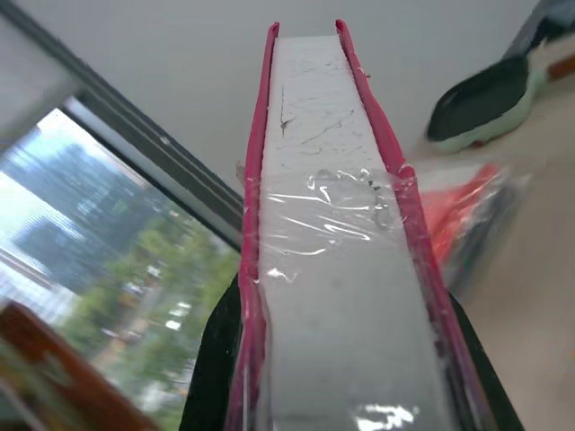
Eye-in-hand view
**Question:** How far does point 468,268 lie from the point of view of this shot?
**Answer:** I'd estimate 37.7 cm.

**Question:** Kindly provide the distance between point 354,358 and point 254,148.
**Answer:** Approximately 5.9 cm.

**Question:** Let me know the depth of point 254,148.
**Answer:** About 9.6 cm from the camera.

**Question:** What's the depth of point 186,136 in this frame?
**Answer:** About 80.9 cm from the camera.

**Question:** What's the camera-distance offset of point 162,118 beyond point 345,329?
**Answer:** My estimate is 73.3 cm.

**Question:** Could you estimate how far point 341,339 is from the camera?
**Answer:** The depth is 6.3 cm.

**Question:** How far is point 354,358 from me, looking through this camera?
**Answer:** Somewhere near 6.1 cm.

